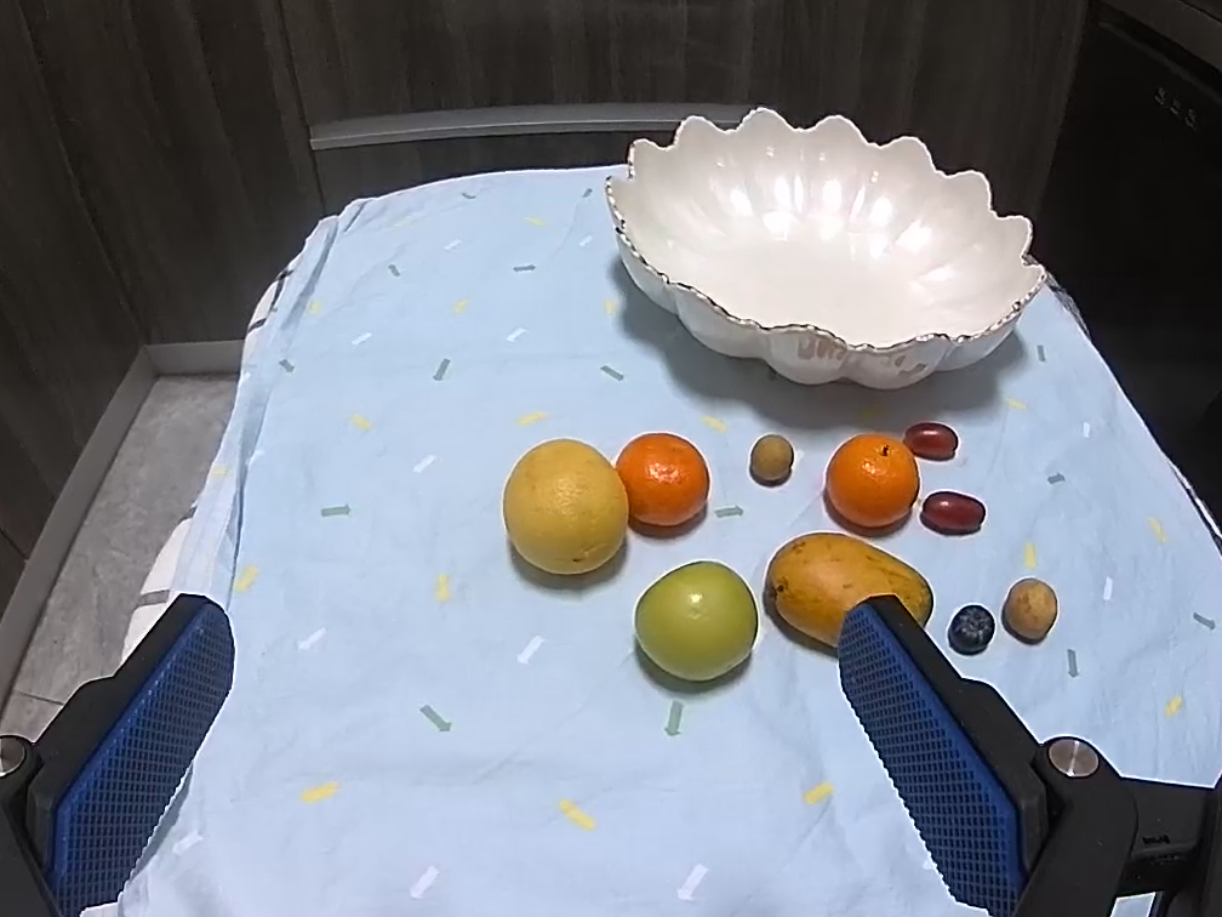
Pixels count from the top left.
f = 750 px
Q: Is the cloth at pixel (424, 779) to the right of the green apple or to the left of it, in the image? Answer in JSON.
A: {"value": "left"}
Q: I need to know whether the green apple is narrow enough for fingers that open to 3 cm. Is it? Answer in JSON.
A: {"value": false}
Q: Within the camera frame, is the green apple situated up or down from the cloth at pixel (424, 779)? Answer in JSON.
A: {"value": "up"}
